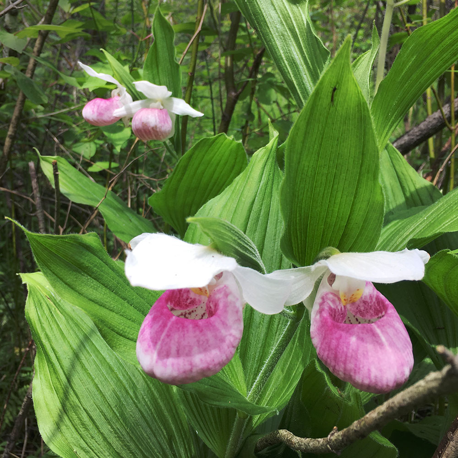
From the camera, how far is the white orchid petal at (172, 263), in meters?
0.24 m
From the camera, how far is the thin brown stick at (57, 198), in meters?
0.39 m
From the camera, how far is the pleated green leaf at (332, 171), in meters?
0.24 m
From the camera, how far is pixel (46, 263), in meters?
0.28 m
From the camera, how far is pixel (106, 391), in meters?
0.32 m
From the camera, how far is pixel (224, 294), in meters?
0.25 m
